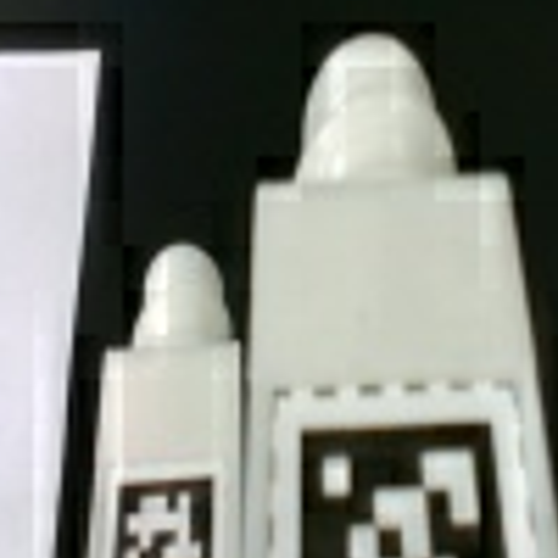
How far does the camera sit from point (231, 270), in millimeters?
255 mm
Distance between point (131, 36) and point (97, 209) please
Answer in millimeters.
51 mm
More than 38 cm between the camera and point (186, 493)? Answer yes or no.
no
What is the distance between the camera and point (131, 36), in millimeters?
305 mm
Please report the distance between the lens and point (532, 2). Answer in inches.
12.3 in
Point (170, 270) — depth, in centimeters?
21.6 cm
